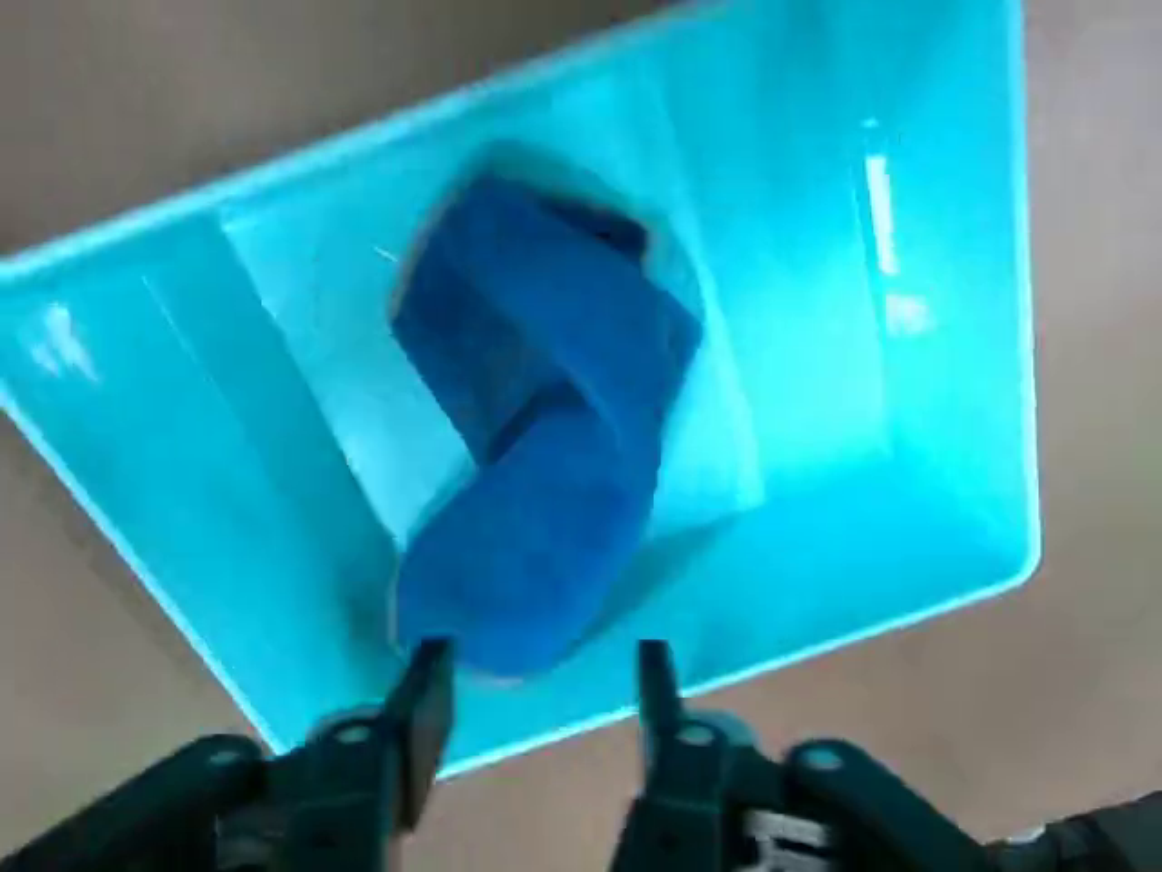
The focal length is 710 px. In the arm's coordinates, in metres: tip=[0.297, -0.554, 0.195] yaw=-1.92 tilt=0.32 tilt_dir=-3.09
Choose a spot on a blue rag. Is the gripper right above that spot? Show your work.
Blue rag: pixel (531, 318)
Spot straight below the gripper: (520, 399)
Gap right in the picture: about 0.006 m
Gap up in the picture: about 0.040 m
Picture right, in the arm's axes = (cos(yaw), sin(yaw)) = (cos(-1.92), sin(-1.92)) = (-0.342, -0.940)
Picture up, in the arm's axes = (-sin(yaw), cos(yaw)) = (0.940, -0.342)
Move = gap right * picture right + gap up * picture up = 0.006 * (-0.342, -0.940) + 0.040 * (0.940, -0.342) = (0.036, -0.019) m
Target = tip + move = (0.297, -0.554) + (0.036, -0.019) = (0.333, -0.573) m
Distance to move = sqrt(0.036^2 + (-0.019)^2) = 0.041 m
Lined up (within 0.02 m)? 0.041 >= 0.02, so no
